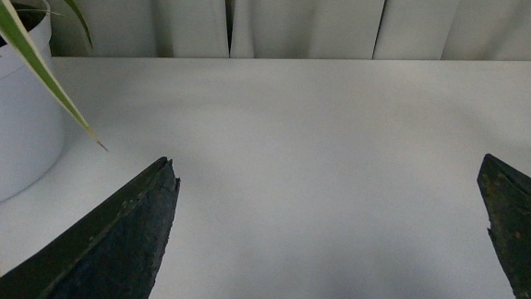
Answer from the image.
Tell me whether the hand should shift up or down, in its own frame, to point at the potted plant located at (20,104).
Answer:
down
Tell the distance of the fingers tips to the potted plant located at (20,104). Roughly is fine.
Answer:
11 in
